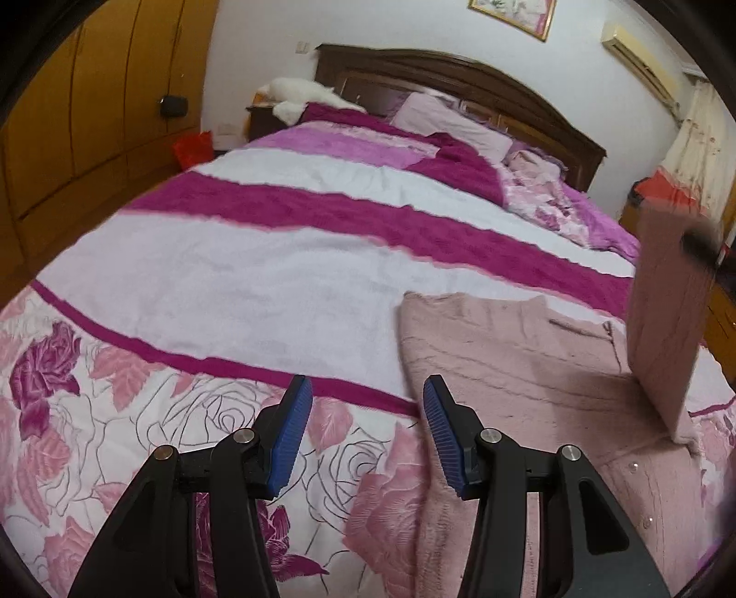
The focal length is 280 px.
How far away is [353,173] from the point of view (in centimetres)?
57.4

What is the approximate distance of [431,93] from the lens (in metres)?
1.304

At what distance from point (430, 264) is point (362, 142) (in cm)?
80.3

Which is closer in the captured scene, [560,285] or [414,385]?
[414,385]

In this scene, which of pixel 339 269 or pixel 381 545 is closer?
pixel 381 545

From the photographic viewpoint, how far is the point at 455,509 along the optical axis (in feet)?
0.419

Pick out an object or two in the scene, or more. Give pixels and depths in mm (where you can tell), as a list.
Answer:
- bed cover (258, 276): 250 mm
- pink knitted sweater (529, 363): 239 mm
- sleeve (667, 313)

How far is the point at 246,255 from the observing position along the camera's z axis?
0.887ft

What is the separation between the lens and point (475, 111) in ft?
4.396

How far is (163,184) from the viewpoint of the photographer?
1.305ft

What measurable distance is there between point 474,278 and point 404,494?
0.263 m

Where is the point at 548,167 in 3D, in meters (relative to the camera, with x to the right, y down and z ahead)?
(1.123, -0.880, 1.330)

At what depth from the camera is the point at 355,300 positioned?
0.835 ft

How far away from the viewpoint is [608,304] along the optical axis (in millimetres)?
384

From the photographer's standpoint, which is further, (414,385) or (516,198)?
(516,198)

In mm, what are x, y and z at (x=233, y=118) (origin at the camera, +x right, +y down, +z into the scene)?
(-994, -1416, 1569)

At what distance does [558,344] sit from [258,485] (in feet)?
1.078

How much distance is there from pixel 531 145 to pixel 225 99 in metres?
2.168
